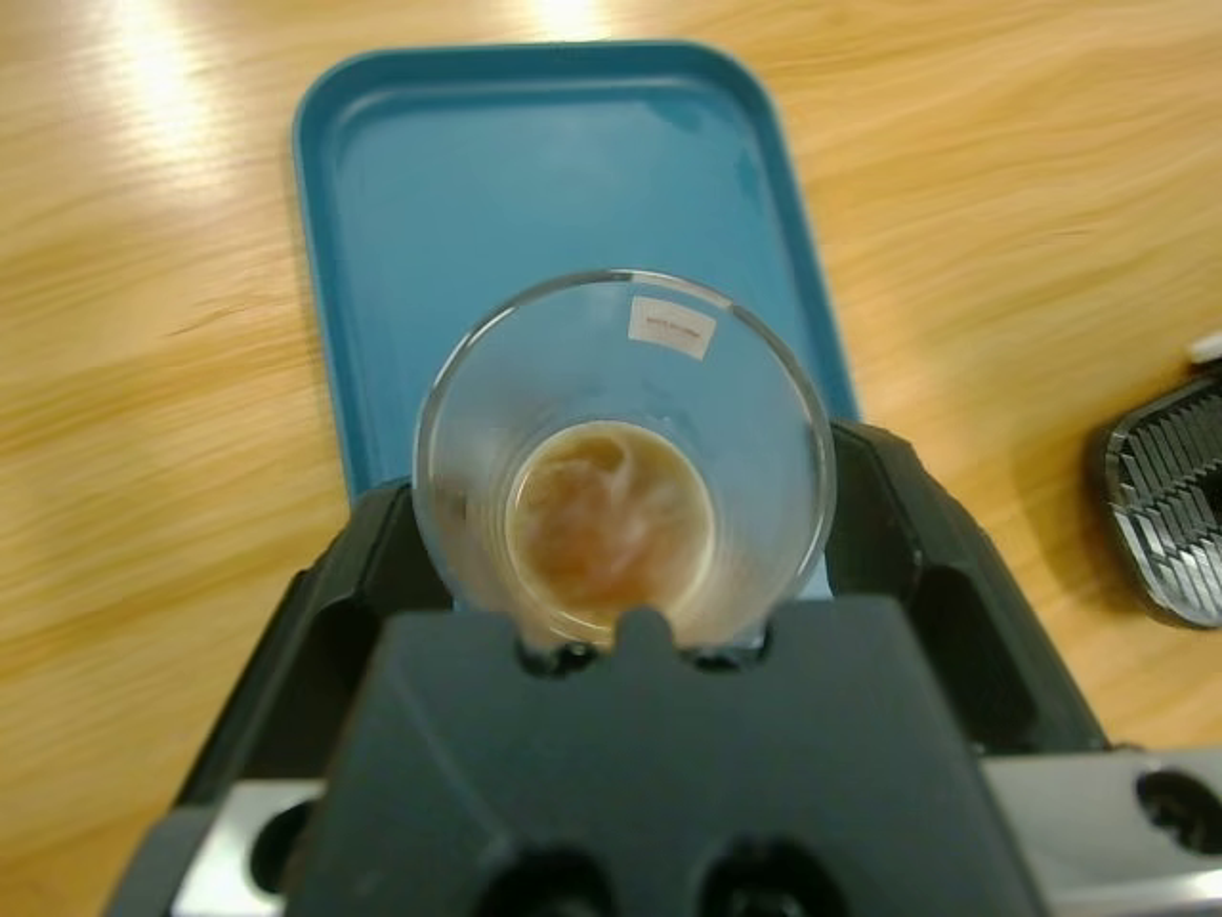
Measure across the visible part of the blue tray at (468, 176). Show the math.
True size ~ 17.2 cm
Opposite edges: (313, 283), (801, 204)
Size in pixels = sqrt((801 - 313)**2 + (283 - 204)**2) = 494 px
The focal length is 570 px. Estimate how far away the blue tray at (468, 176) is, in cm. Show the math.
Distance = focal length * true size / size in pixels = 570 * 17.2 / 494 = 19.8 cm
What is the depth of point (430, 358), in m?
0.187
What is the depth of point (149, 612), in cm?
16.2
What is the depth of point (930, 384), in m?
0.222
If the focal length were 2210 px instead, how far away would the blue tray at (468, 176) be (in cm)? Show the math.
Distance = focal length * true size / size in pixels = 2210 * 17.2 / 494 = 76.9 cm
